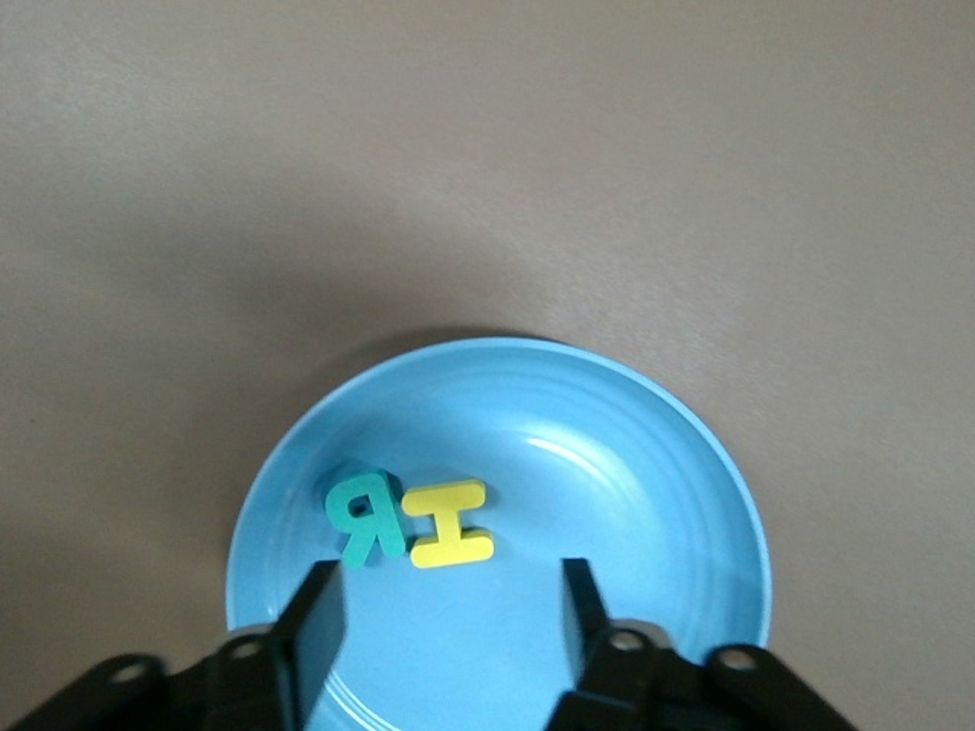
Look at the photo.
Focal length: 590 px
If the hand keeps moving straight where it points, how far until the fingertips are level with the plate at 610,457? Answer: 6.2 cm along the approach axis.
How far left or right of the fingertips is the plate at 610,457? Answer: Close to 5.7 cm right.
